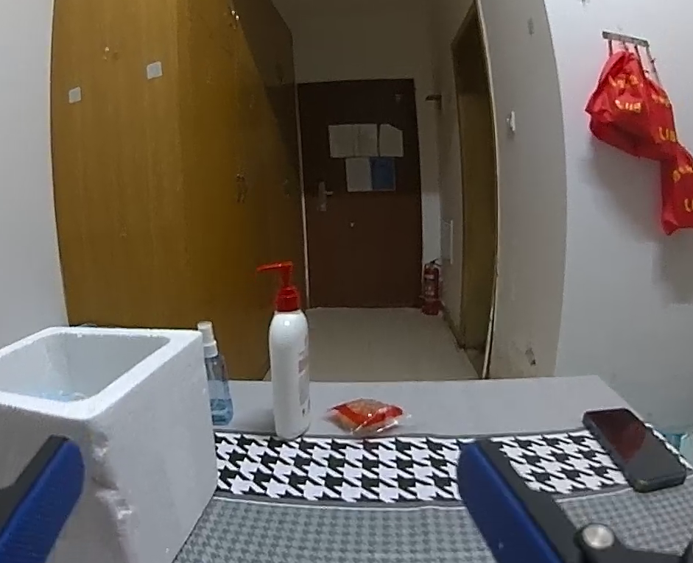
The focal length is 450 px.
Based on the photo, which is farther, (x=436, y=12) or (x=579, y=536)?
(x=436, y=12)

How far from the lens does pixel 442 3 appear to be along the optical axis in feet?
9.121

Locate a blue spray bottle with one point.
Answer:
(216, 377)

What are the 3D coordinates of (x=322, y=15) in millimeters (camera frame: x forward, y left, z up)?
(3389, 116, 2283)

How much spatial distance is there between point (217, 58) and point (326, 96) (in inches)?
85.41

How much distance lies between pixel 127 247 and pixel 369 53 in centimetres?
310.2

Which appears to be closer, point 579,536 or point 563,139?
point 579,536

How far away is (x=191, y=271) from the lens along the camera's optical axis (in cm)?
156.8

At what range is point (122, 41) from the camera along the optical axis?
1384 mm

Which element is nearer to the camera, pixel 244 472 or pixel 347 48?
pixel 244 472

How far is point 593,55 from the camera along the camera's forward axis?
3.958 feet

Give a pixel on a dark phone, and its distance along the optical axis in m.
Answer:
(634, 446), 0.416 m

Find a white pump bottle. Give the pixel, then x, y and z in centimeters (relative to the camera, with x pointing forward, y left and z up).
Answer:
(289, 355), at (48.1, 6.1, -7.9)

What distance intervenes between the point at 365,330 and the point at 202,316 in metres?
1.942

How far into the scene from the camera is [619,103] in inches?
44.37

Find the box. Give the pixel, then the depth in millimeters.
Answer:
(90,442), 213 millimeters

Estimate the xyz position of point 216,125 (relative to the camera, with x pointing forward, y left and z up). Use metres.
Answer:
(1.807, 0.539, 0.681)

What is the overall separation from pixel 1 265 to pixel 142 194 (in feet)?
1.902

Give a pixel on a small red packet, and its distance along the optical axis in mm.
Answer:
[368, 415], 513 mm

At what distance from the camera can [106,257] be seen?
5.077ft

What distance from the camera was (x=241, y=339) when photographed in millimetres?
2155

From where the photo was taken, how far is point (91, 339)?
0.374 meters
